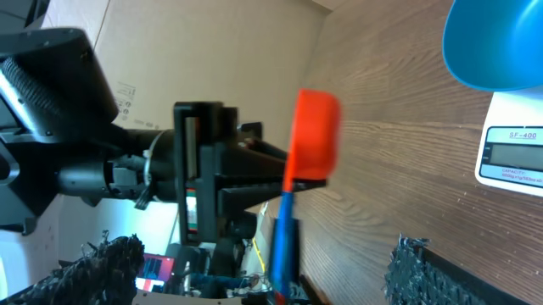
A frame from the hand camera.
How far must you still advance to be level with the blue bowl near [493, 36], in centimeters?

23.4 cm.

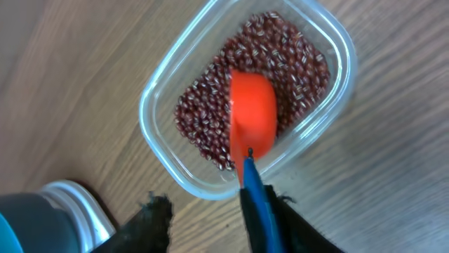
How far must you still advance to be level with the bowl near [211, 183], in centimeters?

7.6 cm.

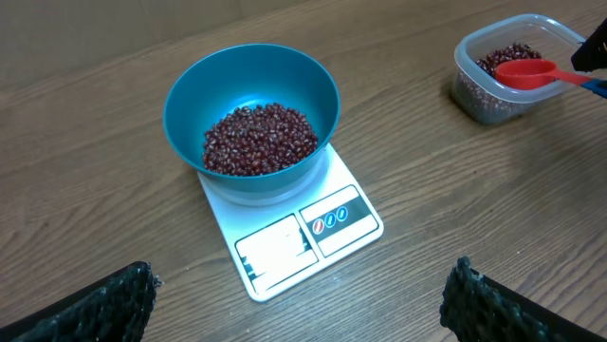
How far must you still advance to be level with the white scale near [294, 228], in centimeters?

18.8 cm.

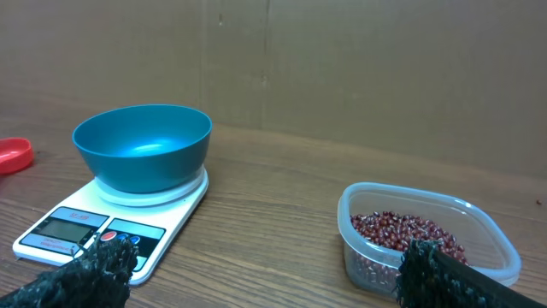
How far must you still advance to be level with the blue bowl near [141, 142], in centimeters?

32.3 cm.

